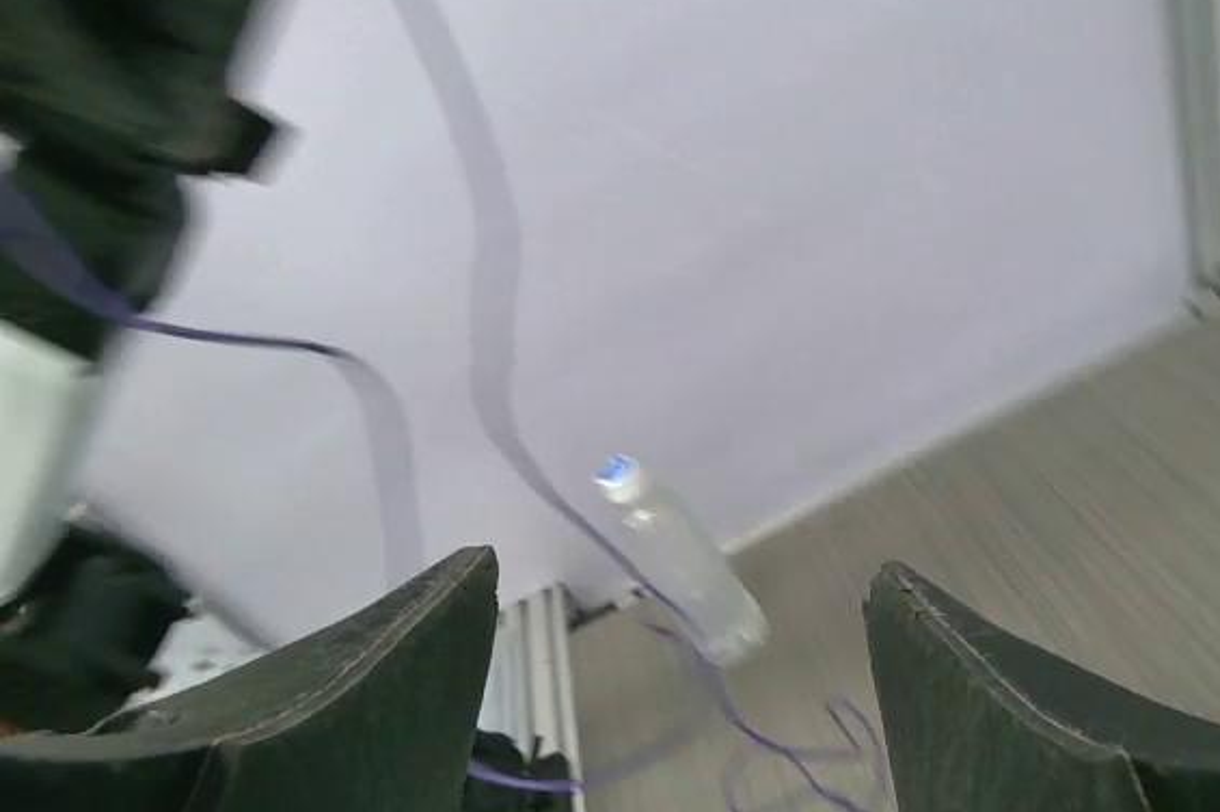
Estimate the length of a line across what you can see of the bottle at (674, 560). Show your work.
Actual size: about 5.6 cm
Edges: (650, 579), (707, 536)
Apparent size = sqrt((707 - 650)^2 + (579 - 536)^2) = 71 px
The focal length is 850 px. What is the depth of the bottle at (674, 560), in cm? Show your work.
Depth = focal length * actual size / apparent size = 850 * 5.6 / 71 = 67.0 cm
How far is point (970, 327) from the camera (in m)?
0.818
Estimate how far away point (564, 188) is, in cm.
67.3
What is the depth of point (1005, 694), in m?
0.085
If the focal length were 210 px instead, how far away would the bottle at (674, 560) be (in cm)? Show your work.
Depth = focal length * actual size / apparent size = 210 * 5.6 / 71 = 16.6 cm
